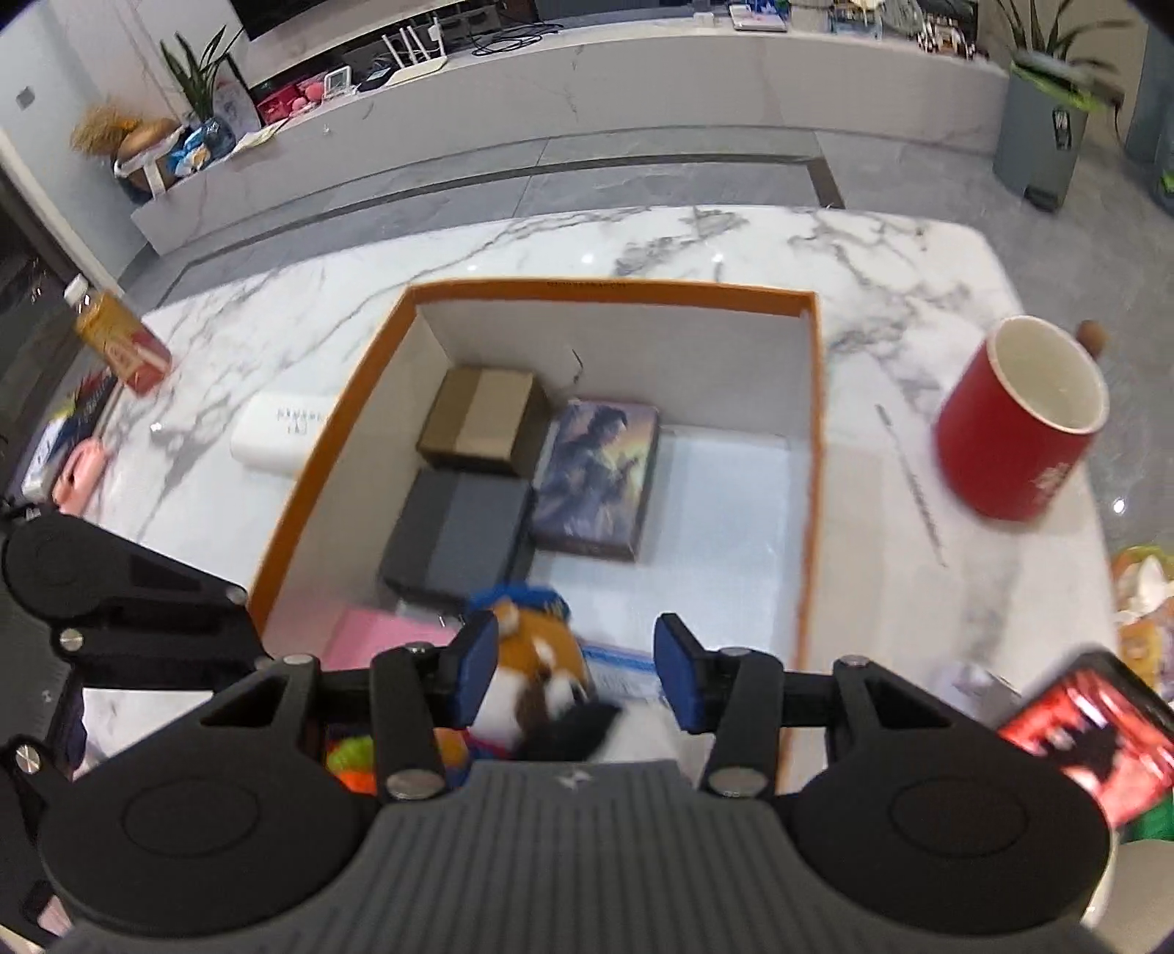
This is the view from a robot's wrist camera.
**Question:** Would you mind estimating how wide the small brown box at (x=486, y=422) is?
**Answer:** The small brown box at (x=486, y=422) is approximately 7.0 centimeters in width.

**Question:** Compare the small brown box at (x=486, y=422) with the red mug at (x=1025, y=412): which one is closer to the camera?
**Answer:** Of the small brown box at (x=486, y=422) and the red mug at (x=1025, y=412), the camera is closer to the red mug.

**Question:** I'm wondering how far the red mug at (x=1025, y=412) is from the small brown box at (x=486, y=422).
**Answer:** The distance of the small brown box at (x=486, y=422) from the red mug at (x=1025, y=412) is about 28.3 centimeters.

